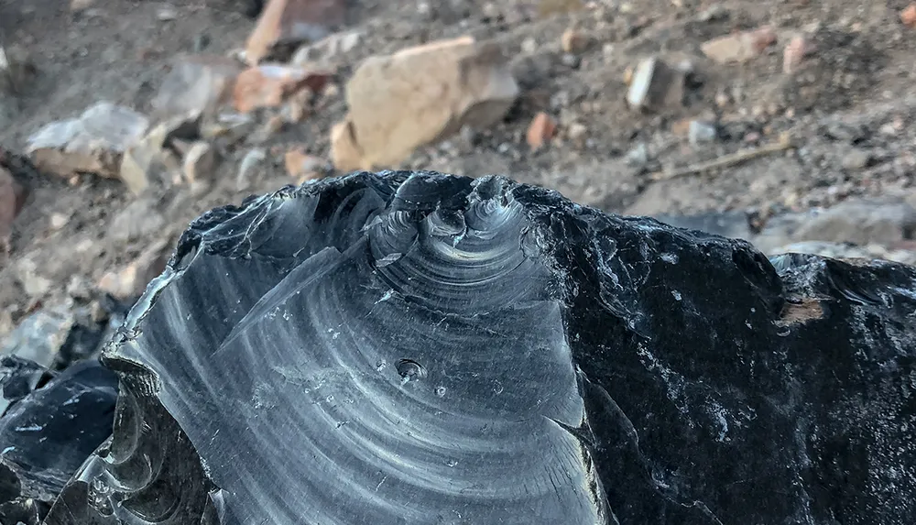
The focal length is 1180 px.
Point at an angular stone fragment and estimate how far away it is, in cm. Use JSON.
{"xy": [426, 97], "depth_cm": 79.9}
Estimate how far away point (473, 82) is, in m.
0.796
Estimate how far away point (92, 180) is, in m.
0.894
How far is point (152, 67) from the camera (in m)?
1.036
